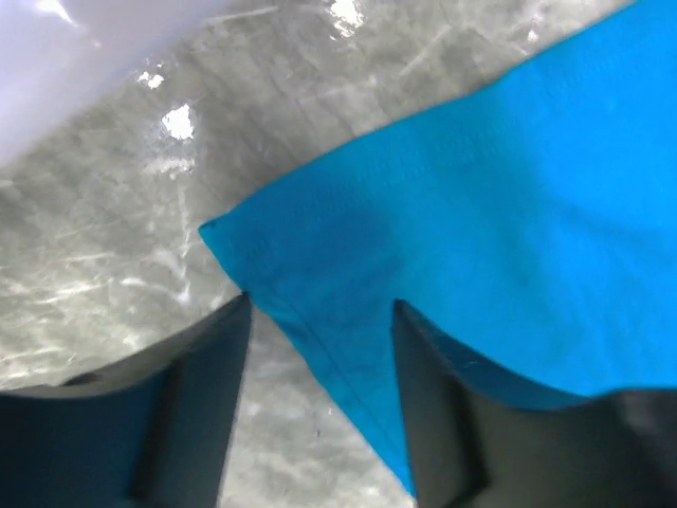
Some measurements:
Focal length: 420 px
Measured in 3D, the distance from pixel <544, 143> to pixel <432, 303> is 0.072 m.
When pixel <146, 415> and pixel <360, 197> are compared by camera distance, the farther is pixel <360, 197>.
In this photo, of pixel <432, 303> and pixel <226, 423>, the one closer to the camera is pixel <226, 423>.
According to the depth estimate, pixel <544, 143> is 0.144 m from the camera.
